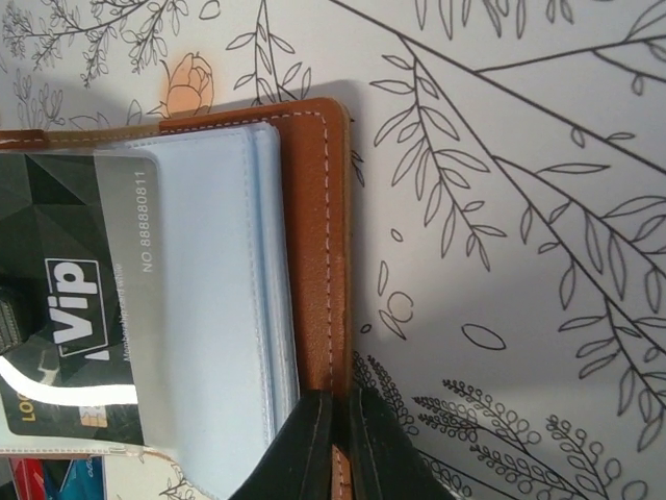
From the viewpoint of this photo, the point at x=600, y=231 is 6.5 cm away.
The point at x=211, y=373 and the black VIP card at pixel x=51, y=260 are 5.6 cm apart.
The distance between the camera and the black VIP card at pixel x=51, y=260 comes out to 12.2 cm.
The estimated depth of the point at x=614, y=151 from the camera is 6.3 cm.
Looking at the point at x=211, y=373 and the point at x=625, y=383, the camera sits closer to the point at x=625, y=383.
The segment joining the point at x=379, y=436 and the point at x=625, y=383 has a length of 3.9 cm.
The distance separating the point at x=600, y=231 and the point at x=614, y=151 is roughly 1.2 cm.
